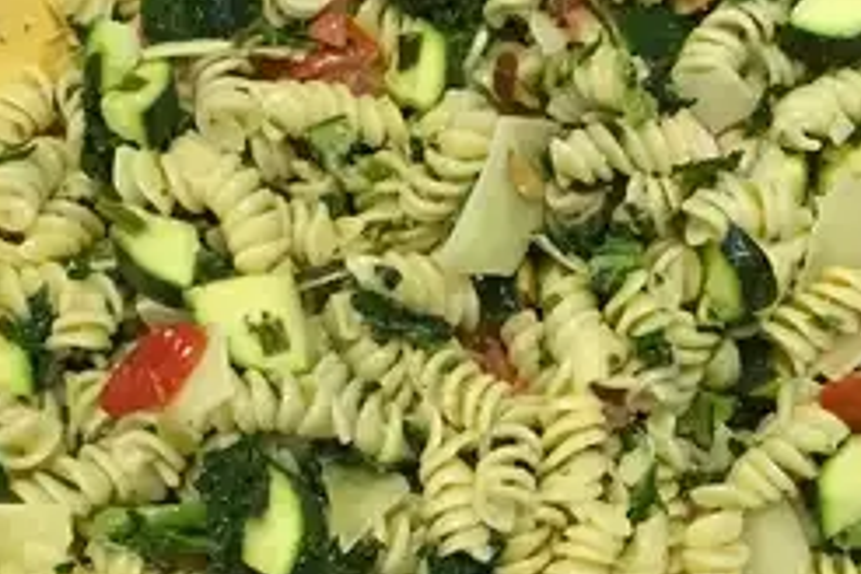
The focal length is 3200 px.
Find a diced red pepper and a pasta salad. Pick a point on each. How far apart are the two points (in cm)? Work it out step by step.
Diced red pepper: pixel (155, 369), depth: about 78.3 cm
Pasta salad: pixel (481, 383), depth: about 78.8 cm
Offset across the image: about 7.9 cm
Depth offset = 78.8 - 78.3 = 0.5 cm
Straight-line distance = sqrt(offset across the image^2 + depth offset^2) = sqrt(7.9^2 + 0.5^2) = 7.9 cm
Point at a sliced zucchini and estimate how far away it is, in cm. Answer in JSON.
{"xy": [257, 320], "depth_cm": 78.3}
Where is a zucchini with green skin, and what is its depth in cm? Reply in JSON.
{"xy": [841, 22], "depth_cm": 80.8}
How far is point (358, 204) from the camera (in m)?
0.812
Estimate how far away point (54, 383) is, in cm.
79.9
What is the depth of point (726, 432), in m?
0.792
